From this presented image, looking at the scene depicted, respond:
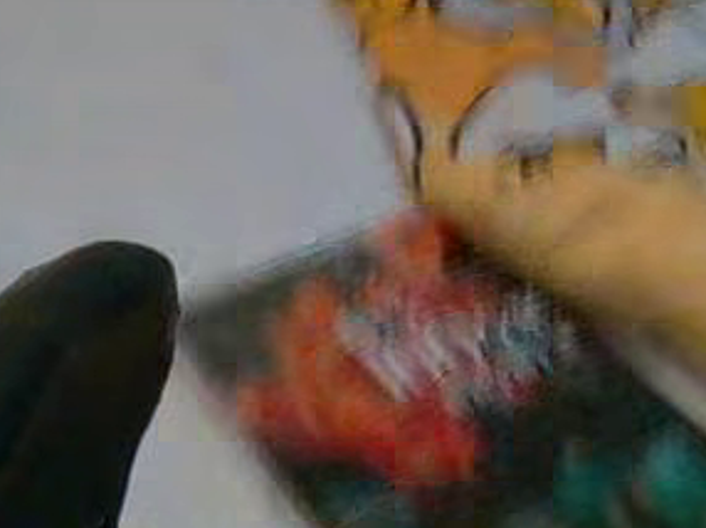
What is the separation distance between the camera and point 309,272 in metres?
0.40

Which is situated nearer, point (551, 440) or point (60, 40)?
point (551, 440)

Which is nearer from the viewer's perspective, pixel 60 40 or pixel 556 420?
pixel 556 420

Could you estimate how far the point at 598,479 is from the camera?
334 millimetres

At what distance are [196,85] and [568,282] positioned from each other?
254 mm

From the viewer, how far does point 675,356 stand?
0.39 metres

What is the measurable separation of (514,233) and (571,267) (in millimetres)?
26

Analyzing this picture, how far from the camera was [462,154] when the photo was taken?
1.637ft

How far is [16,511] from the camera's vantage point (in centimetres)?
6.8

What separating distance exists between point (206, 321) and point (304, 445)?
0.07m

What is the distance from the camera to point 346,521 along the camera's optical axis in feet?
1.02

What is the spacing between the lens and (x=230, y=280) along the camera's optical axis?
1.337ft

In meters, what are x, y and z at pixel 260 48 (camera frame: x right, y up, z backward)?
(-0.055, 0.128, -0.595)

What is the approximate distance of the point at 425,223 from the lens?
0.42 meters

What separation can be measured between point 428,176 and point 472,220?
7.3 cm

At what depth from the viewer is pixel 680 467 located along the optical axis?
341 mm

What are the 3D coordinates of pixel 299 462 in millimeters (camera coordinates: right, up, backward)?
(-17, -63, -328)

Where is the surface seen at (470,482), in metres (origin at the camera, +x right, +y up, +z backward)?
(0.038, -0.070, -0.328)

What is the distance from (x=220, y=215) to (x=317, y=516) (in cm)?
17.2

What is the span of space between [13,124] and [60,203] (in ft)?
0.24
